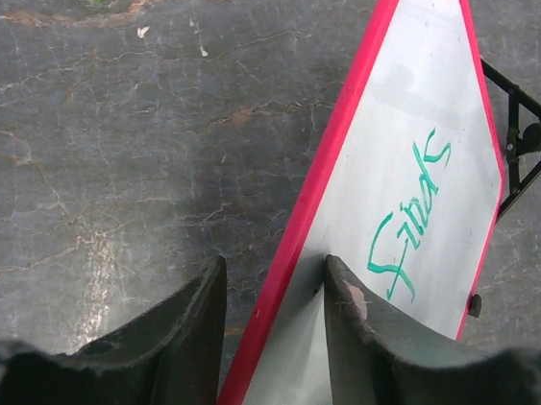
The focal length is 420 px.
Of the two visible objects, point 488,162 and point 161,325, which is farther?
point 488,162

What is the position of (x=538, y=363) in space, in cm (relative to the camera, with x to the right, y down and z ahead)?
(2.2, 1.3, 3.2)

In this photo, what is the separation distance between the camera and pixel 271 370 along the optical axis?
12.9 cm

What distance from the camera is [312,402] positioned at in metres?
0.16

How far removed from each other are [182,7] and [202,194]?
147mm

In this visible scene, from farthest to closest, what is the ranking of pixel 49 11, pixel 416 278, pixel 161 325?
1. pixel 49 11
2. pixel 416 278
3. pixel 161 325

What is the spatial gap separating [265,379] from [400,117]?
0.12 meters

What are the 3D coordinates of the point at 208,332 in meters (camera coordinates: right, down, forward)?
(-0.015, 0.032, 0.101)

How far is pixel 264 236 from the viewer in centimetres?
32.9

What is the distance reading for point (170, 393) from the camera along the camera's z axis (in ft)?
0.22

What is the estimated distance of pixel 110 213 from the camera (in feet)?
0.99

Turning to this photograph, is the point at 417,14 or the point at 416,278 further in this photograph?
the point at 416,278

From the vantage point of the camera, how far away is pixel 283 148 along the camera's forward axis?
339mm

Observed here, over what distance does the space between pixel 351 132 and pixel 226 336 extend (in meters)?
0.22

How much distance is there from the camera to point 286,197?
1.103 ft

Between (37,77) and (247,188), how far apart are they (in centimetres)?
16.8

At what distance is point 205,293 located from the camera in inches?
4.15

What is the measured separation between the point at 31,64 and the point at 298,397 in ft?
0.94

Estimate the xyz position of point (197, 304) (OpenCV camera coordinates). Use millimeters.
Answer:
(-17, 24, 97)

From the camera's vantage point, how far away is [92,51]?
12.10 inches

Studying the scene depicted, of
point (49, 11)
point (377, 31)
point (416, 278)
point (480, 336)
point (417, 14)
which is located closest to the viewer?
point (377, 31)

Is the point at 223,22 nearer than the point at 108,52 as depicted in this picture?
No

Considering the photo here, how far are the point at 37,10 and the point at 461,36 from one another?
0.28m
